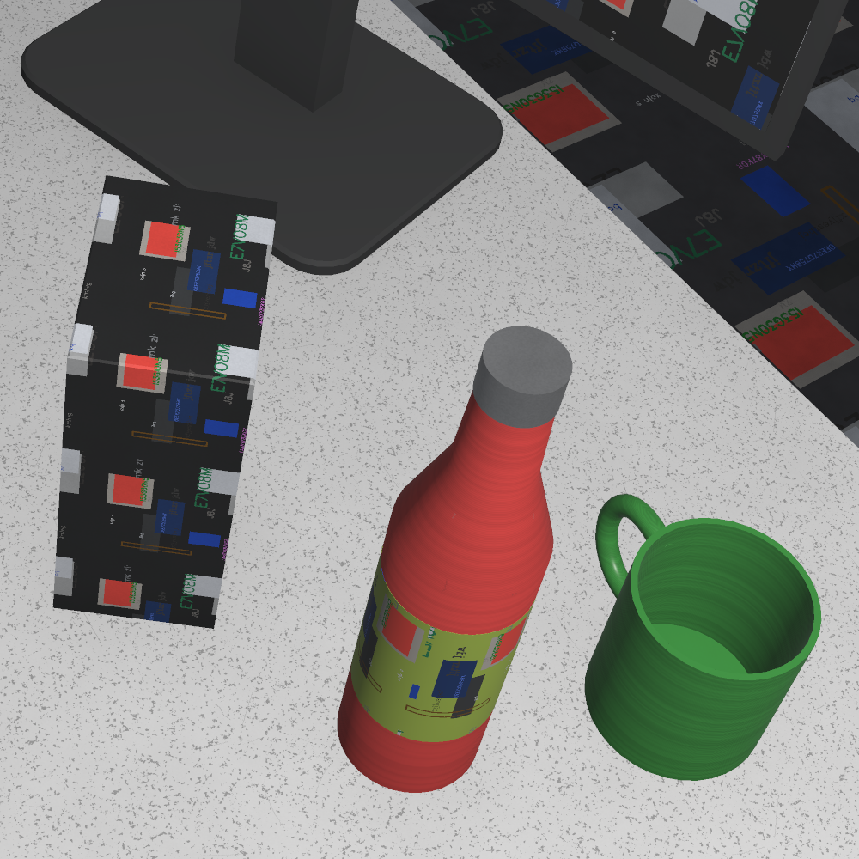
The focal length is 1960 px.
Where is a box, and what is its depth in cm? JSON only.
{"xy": [160, 399], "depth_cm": 71.5}
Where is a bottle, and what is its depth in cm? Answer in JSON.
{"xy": [457, 576], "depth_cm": 68.5}
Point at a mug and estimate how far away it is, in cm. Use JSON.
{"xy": [710, 619], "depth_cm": 85.7}
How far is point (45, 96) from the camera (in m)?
1.013
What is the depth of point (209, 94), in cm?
102.8
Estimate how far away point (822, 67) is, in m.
2.265
